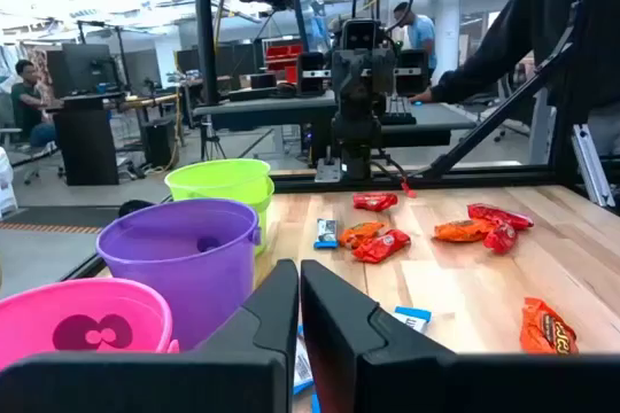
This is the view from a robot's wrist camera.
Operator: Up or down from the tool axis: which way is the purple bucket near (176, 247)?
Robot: down
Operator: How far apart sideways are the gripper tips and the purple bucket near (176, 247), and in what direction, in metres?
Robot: 0.110 m to the left
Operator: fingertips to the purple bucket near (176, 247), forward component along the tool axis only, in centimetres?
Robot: 27.8 cm
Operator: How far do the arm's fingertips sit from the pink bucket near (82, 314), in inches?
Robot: 8.5 in
